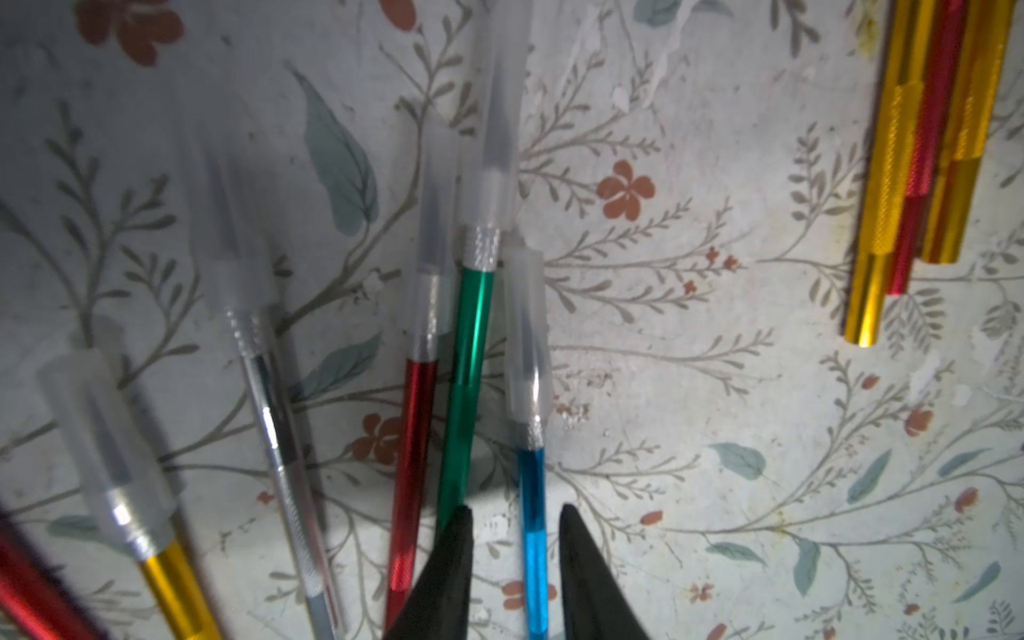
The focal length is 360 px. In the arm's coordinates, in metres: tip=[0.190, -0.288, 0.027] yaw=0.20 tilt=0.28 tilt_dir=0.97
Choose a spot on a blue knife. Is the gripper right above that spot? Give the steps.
Blue knife: pixel (534, 499)
Spot straight below the gripper: (504, 495)
Offset right in the image ≈ 0.008 m
Offset up in the image ≈ 0.003 m
Image right, in the arm's axes = (cos(yaw), sin(yaw)) = (cos(0.20), sin(0.20)) = (0.980, 0.199)
Image up, in the arm's axes = (-sin(yaw), cos(yaw)) = (-0.199, 0.980)
Move = offset right × image right + offset up × image up = 0.008 × (0.980, 0.199) + 0.003 × (-0.199, 0.980) = (0.007, 0.005) m
Goal = tip + move = (0.190, -0.288) + (0.007, 0.005) = (0.197, -0.283) m
Distance to move = √(0.007² + 0.005²) = 0.009 m
Lined up (within 0.02 m)? 0.009 < 0.02, so yes
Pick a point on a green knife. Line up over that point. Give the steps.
Green knife: pixel (468, 376)
Spot straight below the gripper: (504, 495)
Offset right in the image ≈ -0.009 m
Offset up in the image ≈ 0.040 m
Image right, in the arm's axes = (cos(yaw), sin(yaw)) = (cos(0.20), sin(0.20)) = (0.980, 0.199)
Image up, in the arm's axes = (-sin(yaw), cos(yaw)) = (-0.199, 0.980)
Move = offset right × image right + offset up × image up = -0.009 × (0.980, 0.199) + 0.040 × (-0.199, 0.980) = (-0.017, 0.037) m
Goal = tip + move = (0.190, -0.288) + (-0.017, 0.037) = (0.173, -0.251) m
Distance to move = √((-0.017)² + 0.037²) = 0.041 m
Lined up already (within 0.02 m)? 0.041 ≥ 0.02, so no
